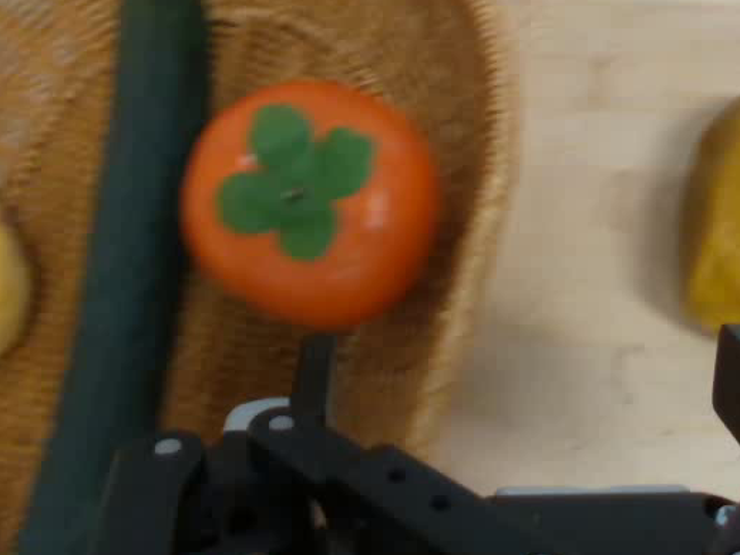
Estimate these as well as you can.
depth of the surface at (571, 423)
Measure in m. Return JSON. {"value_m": 0.311}
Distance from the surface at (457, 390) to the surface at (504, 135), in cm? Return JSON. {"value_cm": 10.2}
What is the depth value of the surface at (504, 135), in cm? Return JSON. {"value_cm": 26.9}
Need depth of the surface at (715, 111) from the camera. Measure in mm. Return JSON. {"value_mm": 328}
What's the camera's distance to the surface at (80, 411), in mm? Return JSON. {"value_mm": 290}
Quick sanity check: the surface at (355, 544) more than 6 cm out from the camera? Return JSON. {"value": true}
